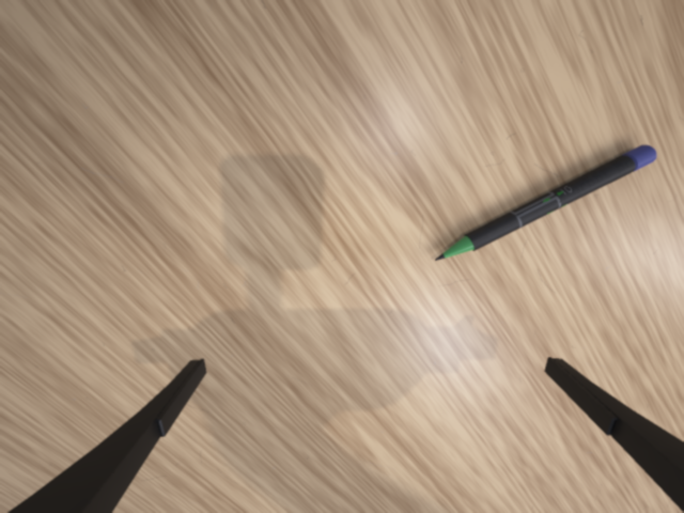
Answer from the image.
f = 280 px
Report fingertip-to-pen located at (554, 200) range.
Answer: 9.3 cm
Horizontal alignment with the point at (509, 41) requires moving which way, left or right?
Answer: right
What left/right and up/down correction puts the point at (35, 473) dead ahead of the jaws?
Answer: left 18.0 cm / down 10.2 cm
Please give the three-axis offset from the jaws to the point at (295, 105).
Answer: left 2.8 cm / up 8.2 cm / forward 4.3 cm
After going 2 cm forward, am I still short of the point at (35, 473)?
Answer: yes
